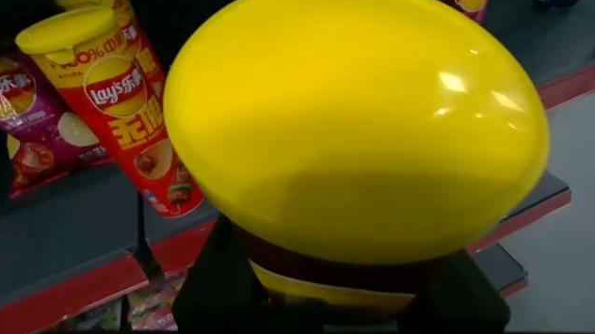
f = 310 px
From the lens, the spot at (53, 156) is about 0.411 m away.
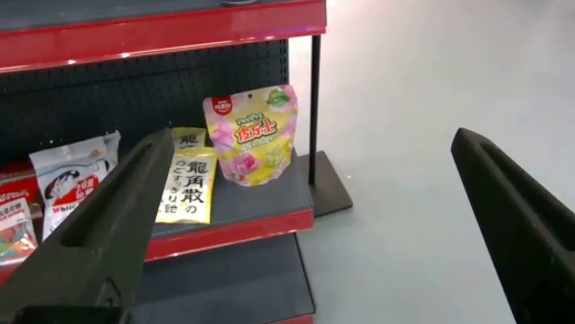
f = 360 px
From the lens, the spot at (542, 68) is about 2.055 m away.
